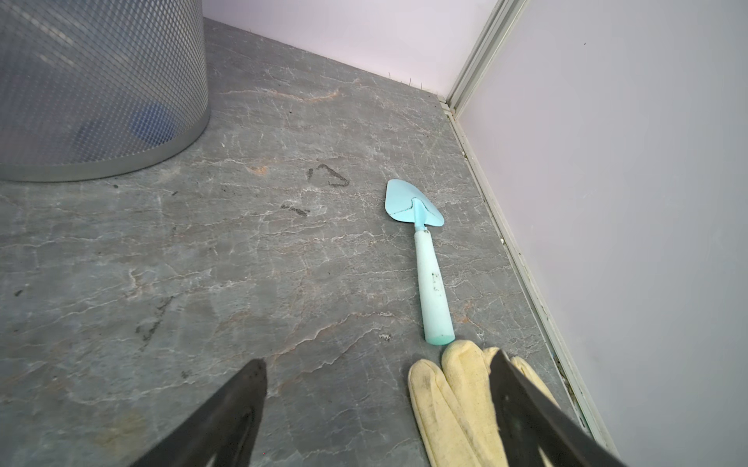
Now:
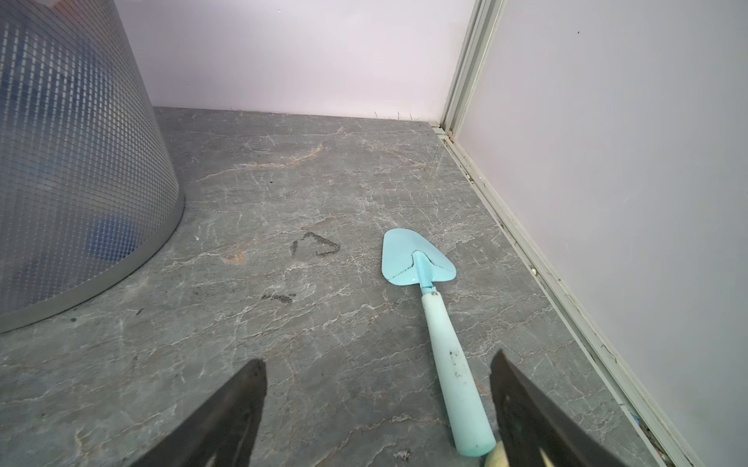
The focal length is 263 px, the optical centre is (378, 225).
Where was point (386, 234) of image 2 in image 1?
[389, 181]
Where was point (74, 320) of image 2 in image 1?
[116, 187]
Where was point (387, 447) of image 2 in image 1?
[374, 330]
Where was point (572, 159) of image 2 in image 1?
[553, 154]
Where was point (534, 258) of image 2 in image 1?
[504, 232]
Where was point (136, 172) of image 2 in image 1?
[185, 65]
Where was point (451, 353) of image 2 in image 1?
[433, 274]
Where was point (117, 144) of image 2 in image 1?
[178, 34]
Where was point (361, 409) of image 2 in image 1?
[357, 302]
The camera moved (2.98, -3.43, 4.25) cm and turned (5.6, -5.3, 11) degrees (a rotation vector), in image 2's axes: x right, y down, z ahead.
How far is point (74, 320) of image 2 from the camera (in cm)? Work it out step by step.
Same point in image 1: (116, 187)
Lens distortion: small
With the camera's turn undone = (116, 187) rotated by (-5.6, 5.3, -11) degrees = (161, 259)
Shift in x = 161 - 74 = 87 px
Pixels from centre = 161 - 378 = -217 px
Depth = (focal length * move right - pixels from centre * move ahead) / shift = (263 * 2.98 - (-217) * 4.25) / 87 = (783.74 - (-922.25)) / 87 = 1705.99 / 87 = 19.6 cm
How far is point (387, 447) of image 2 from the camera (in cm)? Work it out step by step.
Same point in image 1: (374, 330)
Lens distortion: small, but non-square pixels can throw off triangulation
Depth by eye ~ 17.3 cm
